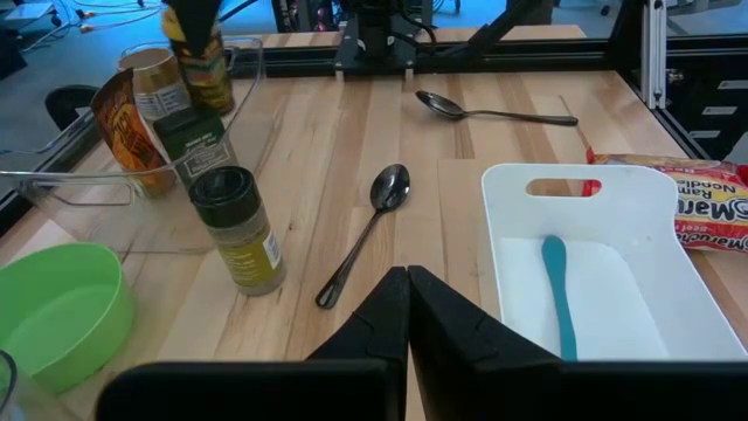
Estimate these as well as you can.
If a tool sweeps the packet @ (x=713, y=186) rightward in the camera image, does the packet @ (x=713, y=186) get closer to the dark-lidded spice jar?
A) yes B) no
B

After rotating the image 360 degrees, is the packet @ (x=713, y=186) on the left or right of the dark-lidded spice jar?
A) left B) right
B

